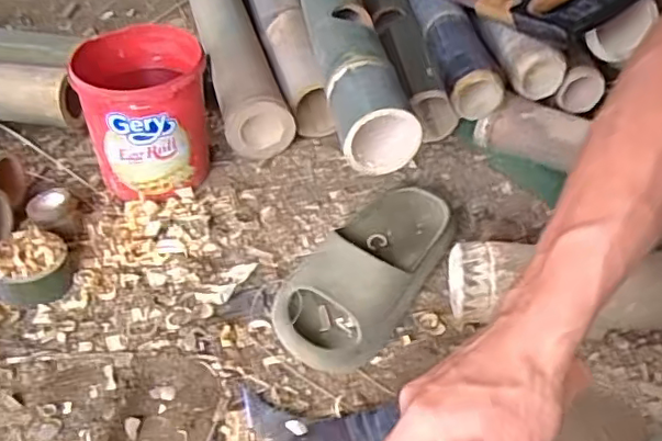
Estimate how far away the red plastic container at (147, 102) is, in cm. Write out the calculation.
Edge pixels: (136, 24), (136, 199)
Actual span ≈ 20.2 cm
Span in pixels = 199 - 24 = 175 px
Focal length ≈ 630 px
Depth = focal length * actual span / span in pixels = 630 * 20.2 / 175 = 72.7 cm
